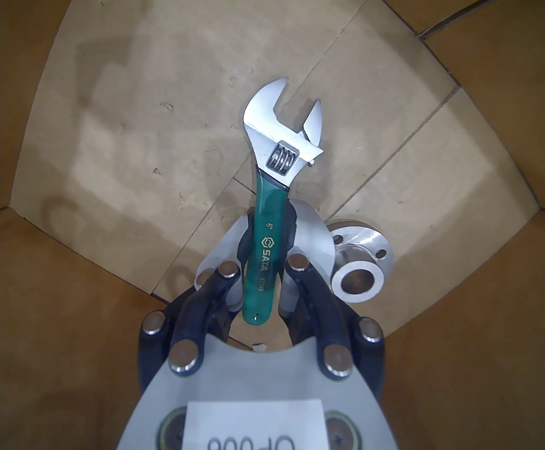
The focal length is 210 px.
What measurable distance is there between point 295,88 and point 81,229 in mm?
154

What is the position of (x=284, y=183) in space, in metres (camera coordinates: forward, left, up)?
(0.102, -0.009, 0.016)

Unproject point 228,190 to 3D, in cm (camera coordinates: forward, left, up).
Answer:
(11.5, 2.1, 1.5)

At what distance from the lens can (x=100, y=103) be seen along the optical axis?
98mm

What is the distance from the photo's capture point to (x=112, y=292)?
133mm

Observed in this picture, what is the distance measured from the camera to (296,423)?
0.140 feet

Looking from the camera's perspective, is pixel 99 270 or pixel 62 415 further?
pixel 99 270

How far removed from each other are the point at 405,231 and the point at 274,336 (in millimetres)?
123

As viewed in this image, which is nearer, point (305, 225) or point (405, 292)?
point (305, 225)

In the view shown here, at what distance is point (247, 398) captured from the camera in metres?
0.05

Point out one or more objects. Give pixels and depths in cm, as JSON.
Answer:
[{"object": "silver metal flange", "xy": [357, 263], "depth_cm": 10.7}, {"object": "adjustable wrench", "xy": [279, 140], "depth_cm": 9.7}, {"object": "box floor", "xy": [149, 128], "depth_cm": 10.3}]

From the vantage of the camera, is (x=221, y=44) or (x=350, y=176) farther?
(x=350, y=176)

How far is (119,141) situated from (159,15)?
62mm

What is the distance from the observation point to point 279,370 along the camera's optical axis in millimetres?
54

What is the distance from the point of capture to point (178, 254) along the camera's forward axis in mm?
133

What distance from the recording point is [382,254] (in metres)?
0.12

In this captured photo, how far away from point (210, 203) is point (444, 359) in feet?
0.57

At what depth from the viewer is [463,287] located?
129 mm
